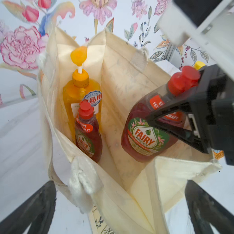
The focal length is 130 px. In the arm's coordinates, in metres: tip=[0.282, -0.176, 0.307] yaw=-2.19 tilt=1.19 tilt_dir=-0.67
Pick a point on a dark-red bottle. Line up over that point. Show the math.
Dark-red bottle: pixel (144, 136)
Where the gripper would land: (106, 222)
Gap right in the image ≈ 0.047 m
Gap up in the image ≈ 0.092 m
Image right, in the arm's axes = (cos(yaw), sin(yaw)) = (cos(-2.19), sin(-2.19)) = (-0.580, -0.814)
Image up, in the arm's axes = (-sin(yaw), cos(yaw)) = (0.814, -0.580)
Move = gap right × image right + gap up × image up = 0.047 × (-0.580, -0.814) + 0.092 × (0.814, -0.580) = (0.048, -0.092) m
New position = tip + move = (0.282, -0.176) + (0.048, -0.092) = (0.330, -0.268) m
Distance to move = √(0.048² + (-0.092)²) = 0.104 m
Lined up before the move (within 0.02 m)? 0.104 ≥ 0.02, so no
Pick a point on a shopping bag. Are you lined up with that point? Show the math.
Shopping bag: pixel (124, 67)
Where the gripper would land: (106, 222)
Gap right in the image ≈ 0.012 m
Gap up in the image ≈ 0.232 m
Image right, in the arm's axes = (cos(yaw), sin(yaw)) = (cos(-2.19), sin(-2.19)) = (-0.580, -0.814)
Image up, in the arm's axes = (-sin(yaw), cos(yaw)) = (0.814, -0.580)
Move = gap right × image right + gap up × image up = 0.012 × (-0.580, -0.814) + 0.232 × (0.814, -0.580) = (0.182, -0.144) m
New position = tip + move = (0.282, -0.176) + (0.182, -0.144) = (0.464, -0.320) m
Distance to move = √(0.182² + (-0.144)²) = 0.232 m
Lined up (within 0.02 m)? 0.232 ≥ 0.02, so no
